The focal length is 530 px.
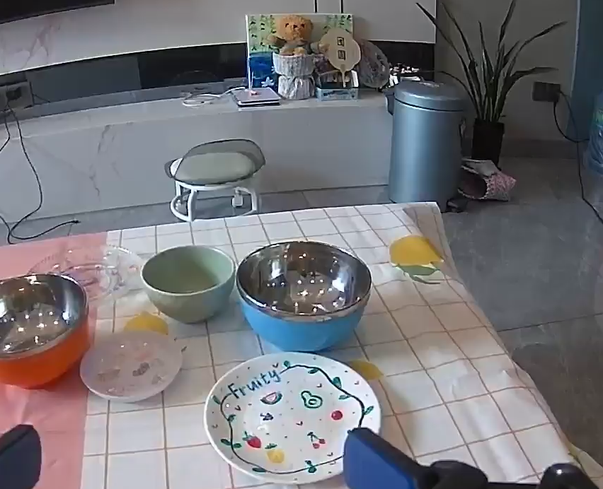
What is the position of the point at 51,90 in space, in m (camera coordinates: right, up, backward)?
(-0.848, 0.566, -1.667)

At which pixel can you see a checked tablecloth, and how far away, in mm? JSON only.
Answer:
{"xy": [451, 368], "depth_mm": 476}

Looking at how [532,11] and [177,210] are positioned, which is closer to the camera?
[177,210]

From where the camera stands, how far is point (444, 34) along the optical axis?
1870mm

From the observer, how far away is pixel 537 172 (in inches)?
80.96

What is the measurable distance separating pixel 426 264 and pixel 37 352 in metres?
0.450

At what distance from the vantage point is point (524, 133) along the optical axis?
86.04 inches

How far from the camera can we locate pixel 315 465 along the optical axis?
0.369m

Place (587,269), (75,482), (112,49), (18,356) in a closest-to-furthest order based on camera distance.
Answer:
(75,482) < (18,356) < (587,269) < (112,49)

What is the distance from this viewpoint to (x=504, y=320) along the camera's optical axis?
120.3 centimetres

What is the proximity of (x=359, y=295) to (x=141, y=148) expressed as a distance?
129.2 cm

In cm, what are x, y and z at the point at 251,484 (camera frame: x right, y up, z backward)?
(-3.2, -17.5, -36.0)

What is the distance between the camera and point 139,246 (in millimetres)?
661

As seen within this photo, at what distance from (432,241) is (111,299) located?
45.9 cm

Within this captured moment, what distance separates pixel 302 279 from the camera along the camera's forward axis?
0.515m

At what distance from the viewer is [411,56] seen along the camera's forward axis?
1903mm

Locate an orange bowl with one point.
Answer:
(26, 336)

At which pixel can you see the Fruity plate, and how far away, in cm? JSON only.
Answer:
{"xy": [291, 417], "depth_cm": 41.2}

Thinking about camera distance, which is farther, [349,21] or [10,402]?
[349,21]

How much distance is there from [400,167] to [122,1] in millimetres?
1058
